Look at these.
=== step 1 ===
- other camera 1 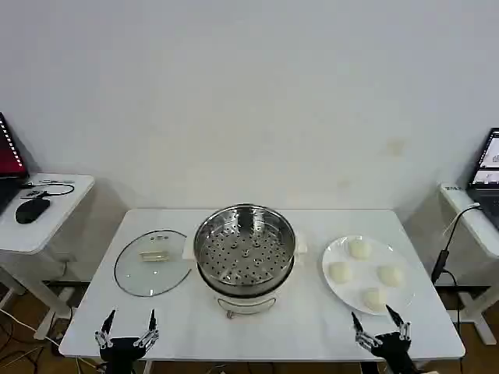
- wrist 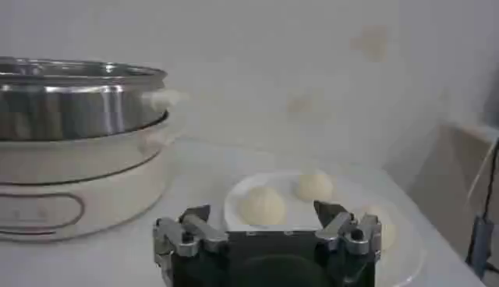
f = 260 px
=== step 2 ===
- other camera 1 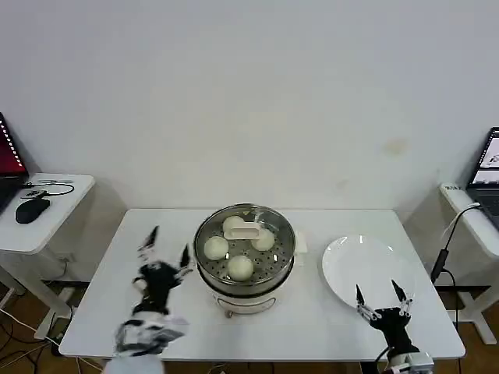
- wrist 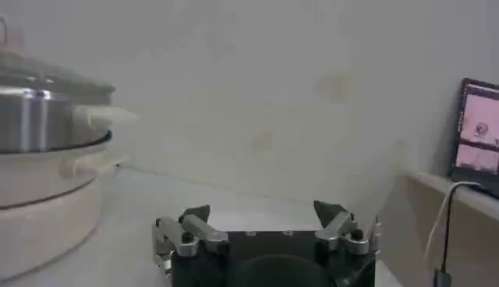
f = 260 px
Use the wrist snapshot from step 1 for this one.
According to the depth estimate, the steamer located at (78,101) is 0.295 meters from the camera.
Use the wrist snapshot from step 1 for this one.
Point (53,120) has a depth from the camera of 0.287 meters.
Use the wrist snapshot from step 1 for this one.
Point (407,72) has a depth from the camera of 0.648 meters.
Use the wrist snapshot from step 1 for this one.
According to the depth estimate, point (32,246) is 0.348 meters from the camera.
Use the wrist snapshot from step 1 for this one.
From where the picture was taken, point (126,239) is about 0.370 meters away.
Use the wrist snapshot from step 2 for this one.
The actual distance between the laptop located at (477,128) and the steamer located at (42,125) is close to 0.869 meters.
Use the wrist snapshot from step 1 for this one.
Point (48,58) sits 0.751 meters from the camera.
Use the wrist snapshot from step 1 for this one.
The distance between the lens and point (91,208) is 0.344 meters.
